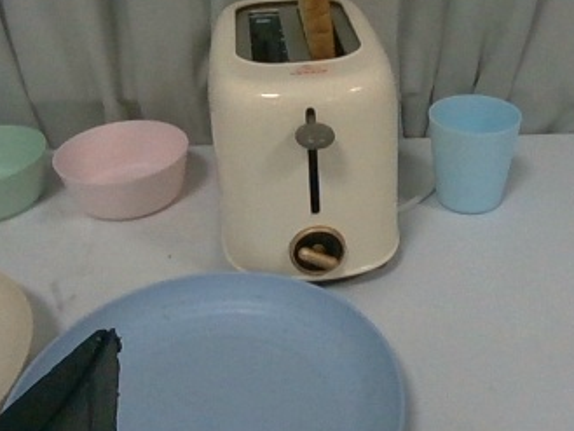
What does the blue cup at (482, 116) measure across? The blue cup at (482, 116): about 6.4 centimeters.
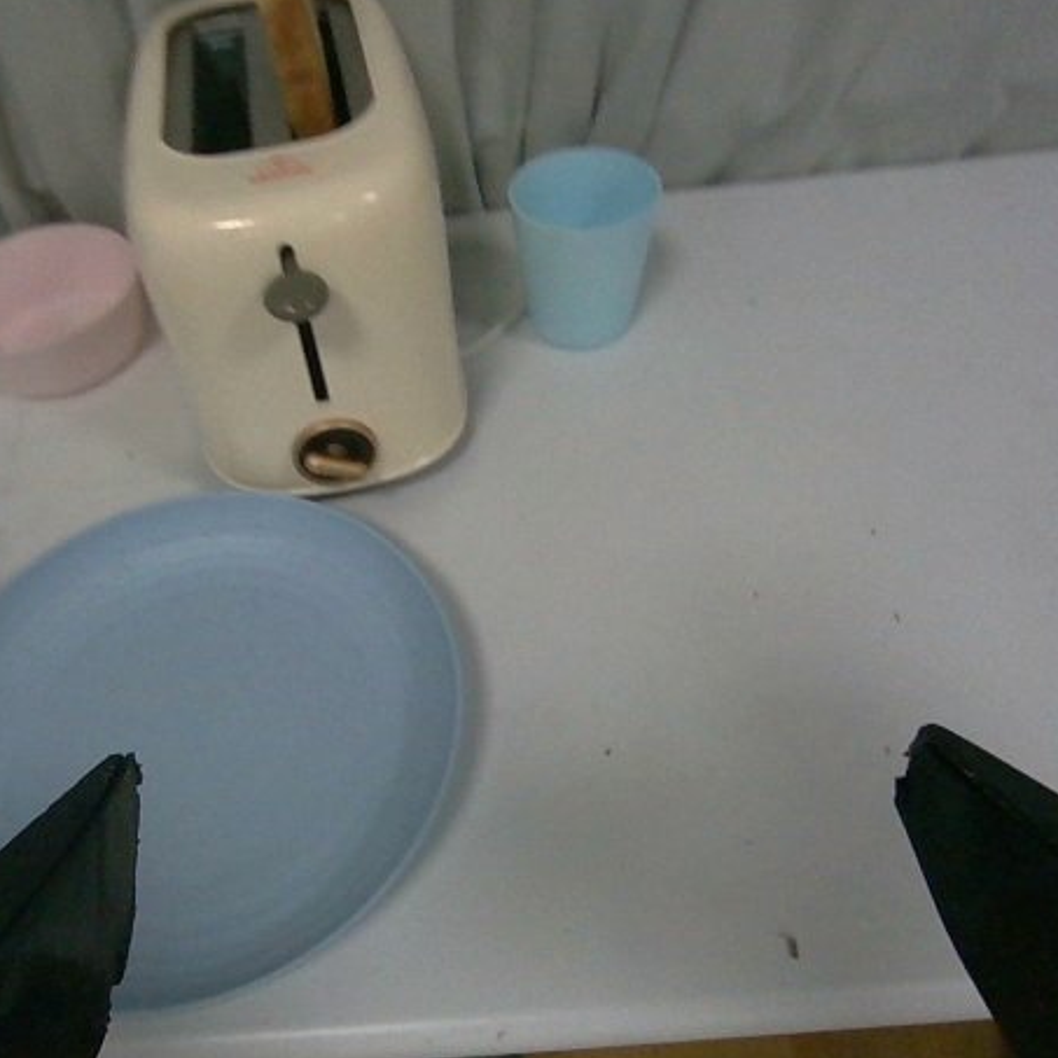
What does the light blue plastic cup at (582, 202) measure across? The light blue plastic cup at (582, 202): about 6.4 centimeters.
